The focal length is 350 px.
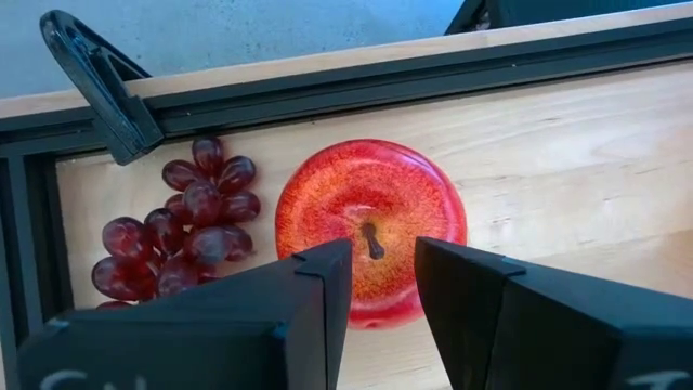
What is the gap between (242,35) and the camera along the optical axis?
3.502ft

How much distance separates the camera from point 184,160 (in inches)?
7.09

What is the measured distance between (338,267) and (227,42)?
1.155 metres

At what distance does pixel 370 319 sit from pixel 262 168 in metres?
0.105

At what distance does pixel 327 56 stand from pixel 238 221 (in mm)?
101

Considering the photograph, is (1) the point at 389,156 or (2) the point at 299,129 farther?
(2) the point at 299,129

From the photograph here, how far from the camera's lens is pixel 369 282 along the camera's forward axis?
4.97 inches

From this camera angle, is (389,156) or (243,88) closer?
(389,156)

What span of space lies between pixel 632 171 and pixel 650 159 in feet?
0.044

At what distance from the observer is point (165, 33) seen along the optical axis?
1.060 m

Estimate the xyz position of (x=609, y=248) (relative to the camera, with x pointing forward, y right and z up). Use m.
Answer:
(0.201, 0.151, -0.030)

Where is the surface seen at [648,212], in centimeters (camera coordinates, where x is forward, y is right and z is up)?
(20.4, 17.6, -0.9)

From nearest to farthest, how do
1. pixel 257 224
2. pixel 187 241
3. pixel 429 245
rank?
1. pixel 429 245
2. pixel 187 241
3. pixel 257 224

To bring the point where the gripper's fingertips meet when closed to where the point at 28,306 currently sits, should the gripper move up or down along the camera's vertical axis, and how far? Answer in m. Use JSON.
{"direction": "down", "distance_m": 0.032}

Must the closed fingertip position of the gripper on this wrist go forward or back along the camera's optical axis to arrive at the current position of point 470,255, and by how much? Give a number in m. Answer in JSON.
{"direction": "back", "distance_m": 0.027}

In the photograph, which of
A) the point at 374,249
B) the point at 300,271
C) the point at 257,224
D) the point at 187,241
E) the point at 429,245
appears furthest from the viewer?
the point at 257,224

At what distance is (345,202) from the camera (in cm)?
12.8

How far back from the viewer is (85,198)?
186 millimetres

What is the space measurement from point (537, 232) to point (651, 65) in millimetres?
120

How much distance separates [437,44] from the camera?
192mm

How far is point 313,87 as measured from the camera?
0.179 m

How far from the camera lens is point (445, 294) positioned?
7.9 centimetres

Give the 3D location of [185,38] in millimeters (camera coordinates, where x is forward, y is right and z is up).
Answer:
(1060, -498, 486)

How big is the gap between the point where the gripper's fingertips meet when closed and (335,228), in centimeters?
2.5

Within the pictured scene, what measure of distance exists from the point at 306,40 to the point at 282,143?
0.991 m

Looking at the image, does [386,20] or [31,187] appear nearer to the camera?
[31,187]

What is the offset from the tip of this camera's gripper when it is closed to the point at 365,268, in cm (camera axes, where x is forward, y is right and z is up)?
(1.7, -0.4, -0.6)
